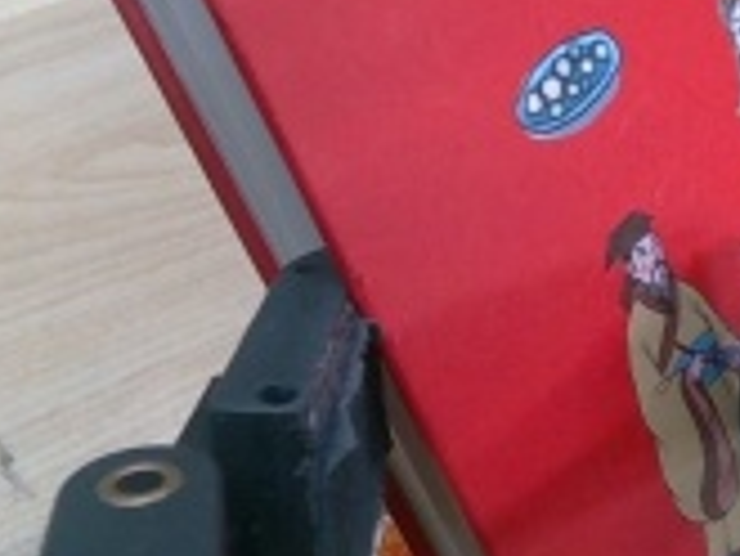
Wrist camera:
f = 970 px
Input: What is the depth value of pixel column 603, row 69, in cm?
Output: 9.1 cm
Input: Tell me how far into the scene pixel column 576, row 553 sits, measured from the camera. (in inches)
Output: 3.5 in
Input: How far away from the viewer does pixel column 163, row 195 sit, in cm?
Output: 24.7 cm
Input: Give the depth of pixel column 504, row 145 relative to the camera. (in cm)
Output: 8.6 cm
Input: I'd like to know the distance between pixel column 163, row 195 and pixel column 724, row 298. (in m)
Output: 0.175 m
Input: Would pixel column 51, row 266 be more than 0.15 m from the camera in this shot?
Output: Yes
